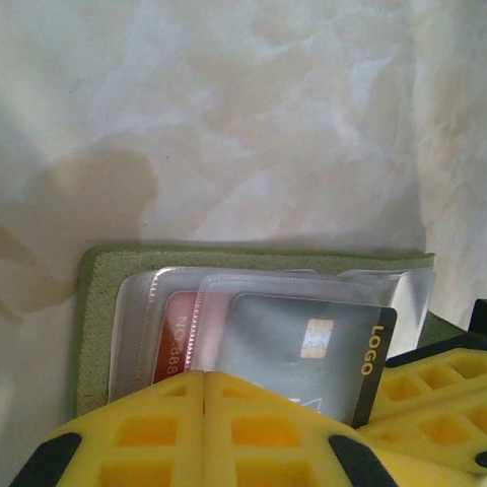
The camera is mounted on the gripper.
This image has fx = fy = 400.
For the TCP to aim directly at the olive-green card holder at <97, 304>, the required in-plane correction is 2.1 cm left and 2.7 cm up.
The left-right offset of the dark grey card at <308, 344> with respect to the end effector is 2.7 cm right.
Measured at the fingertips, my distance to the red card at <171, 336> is 1.8 cm.
